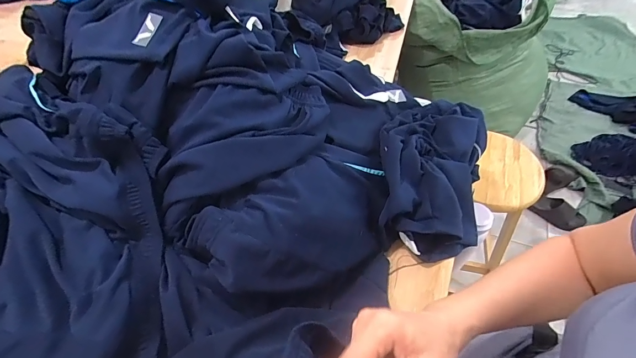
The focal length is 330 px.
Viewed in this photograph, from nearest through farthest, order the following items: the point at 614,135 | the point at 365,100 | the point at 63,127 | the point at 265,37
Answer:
the point at 63,127, the point at 265,37, the point at 365,100, the point at 614,135

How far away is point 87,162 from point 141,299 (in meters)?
0.201

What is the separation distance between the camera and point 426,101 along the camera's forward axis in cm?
72.7

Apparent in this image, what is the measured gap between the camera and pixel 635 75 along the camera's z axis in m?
1.817

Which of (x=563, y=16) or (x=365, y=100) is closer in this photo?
(x=365, y=100)

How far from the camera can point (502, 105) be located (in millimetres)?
1569

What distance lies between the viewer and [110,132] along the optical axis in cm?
45.2

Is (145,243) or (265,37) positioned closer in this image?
(145,243)

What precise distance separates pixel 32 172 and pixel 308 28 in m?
0.522

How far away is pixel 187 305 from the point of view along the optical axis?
0.434m

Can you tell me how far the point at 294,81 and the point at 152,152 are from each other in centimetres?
24.4

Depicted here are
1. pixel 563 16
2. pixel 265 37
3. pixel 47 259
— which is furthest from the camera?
pixel 563 16

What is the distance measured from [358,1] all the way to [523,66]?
3.132 feet

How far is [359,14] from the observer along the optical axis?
1.001 meters

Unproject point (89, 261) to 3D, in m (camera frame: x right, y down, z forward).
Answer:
(-0.298, 0.107, 0.427)

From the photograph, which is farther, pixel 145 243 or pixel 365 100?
pixel 365 100

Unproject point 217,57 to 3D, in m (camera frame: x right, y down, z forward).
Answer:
(-0.147, -0.177, 0.481)

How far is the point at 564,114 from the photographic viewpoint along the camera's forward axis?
1742mm

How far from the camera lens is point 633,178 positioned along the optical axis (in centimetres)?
142.7

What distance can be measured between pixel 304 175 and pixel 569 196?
1.463 m

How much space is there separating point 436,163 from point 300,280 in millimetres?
307

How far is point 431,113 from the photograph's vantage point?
0.624m

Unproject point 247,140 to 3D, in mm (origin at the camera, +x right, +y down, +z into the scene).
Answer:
(-101, -56, 470)
